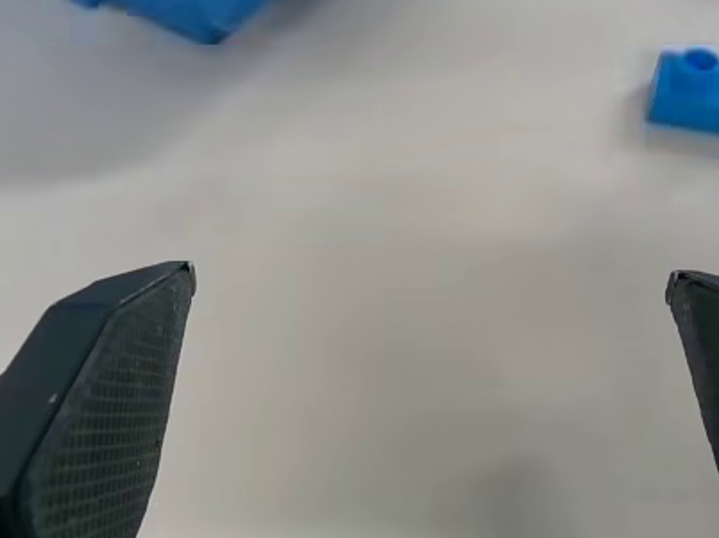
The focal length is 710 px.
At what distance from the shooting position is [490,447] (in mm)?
113

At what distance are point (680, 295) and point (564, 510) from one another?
0.036 meters

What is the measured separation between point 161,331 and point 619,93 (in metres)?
0.123

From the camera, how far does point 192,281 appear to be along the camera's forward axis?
101 millimetres

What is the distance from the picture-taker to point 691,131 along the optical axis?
15.4 cm

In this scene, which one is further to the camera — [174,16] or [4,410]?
[174,16]

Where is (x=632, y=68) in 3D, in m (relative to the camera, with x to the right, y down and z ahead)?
(0.066, -0.048, 0.166)

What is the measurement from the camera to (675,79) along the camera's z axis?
0.496 ft

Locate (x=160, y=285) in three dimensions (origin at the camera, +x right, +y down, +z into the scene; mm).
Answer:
(-25, 2, 88)

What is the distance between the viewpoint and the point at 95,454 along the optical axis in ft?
0.227

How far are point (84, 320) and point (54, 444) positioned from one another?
16 mm

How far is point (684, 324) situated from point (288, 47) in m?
0.127

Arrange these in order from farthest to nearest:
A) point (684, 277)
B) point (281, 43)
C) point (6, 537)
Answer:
point (281, 43), point (684, 277), point (6, 537)

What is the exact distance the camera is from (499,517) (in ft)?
0.349

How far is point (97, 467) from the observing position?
0.227 ft

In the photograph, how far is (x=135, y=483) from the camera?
78 mm

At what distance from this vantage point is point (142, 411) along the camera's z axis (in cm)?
8.1

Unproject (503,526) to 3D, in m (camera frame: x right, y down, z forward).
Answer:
(0.022, 0.039, 0.106)

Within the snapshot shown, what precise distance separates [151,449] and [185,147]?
0.099 metres

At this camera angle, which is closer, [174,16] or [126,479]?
[126,479]

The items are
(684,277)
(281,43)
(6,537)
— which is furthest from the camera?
(281,43)
